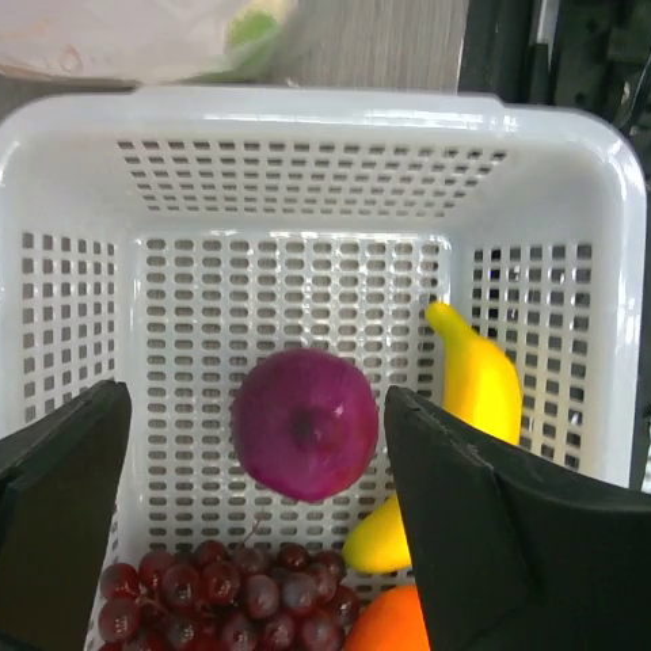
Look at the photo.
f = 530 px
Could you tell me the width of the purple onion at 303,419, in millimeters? Something like 73 mm.
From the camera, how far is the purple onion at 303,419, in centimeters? About 25.3 cm.
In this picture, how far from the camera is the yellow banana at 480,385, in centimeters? 25.2 cm from the camera.
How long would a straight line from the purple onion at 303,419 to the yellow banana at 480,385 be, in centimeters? Just about 8.6 cm.
